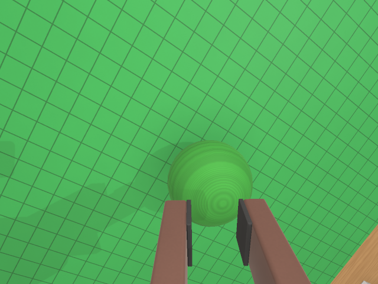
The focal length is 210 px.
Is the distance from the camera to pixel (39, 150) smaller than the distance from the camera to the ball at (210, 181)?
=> No
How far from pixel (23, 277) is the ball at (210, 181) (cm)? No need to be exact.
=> 19 cm
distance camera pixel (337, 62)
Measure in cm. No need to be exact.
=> 18 cm
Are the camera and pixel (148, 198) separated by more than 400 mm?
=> No
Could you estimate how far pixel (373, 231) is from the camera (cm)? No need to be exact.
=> 112 cm
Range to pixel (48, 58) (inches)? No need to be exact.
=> 6 in
